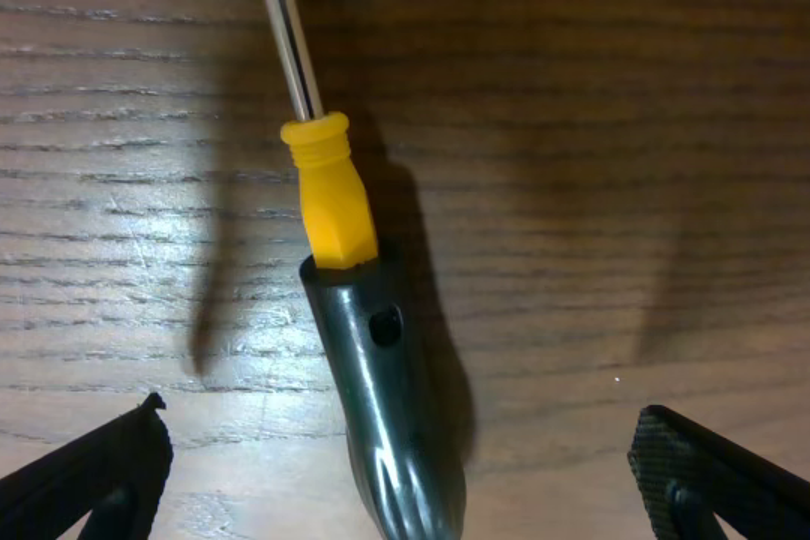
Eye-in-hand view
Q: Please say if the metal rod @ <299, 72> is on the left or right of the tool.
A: Left.
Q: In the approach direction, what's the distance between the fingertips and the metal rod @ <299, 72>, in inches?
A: 0.3 in.
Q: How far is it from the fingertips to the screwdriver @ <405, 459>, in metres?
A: 0.003 m.
